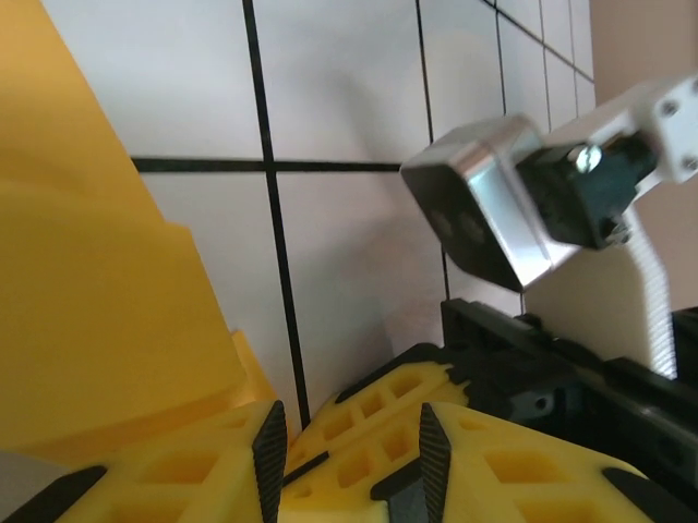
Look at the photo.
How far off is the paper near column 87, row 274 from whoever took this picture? 8.8cm
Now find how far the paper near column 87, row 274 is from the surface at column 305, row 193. 7.0cm
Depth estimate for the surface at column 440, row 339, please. 20.3cm
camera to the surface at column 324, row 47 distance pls 14.8cm
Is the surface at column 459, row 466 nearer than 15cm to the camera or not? Yes
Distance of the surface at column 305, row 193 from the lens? 13.9cm
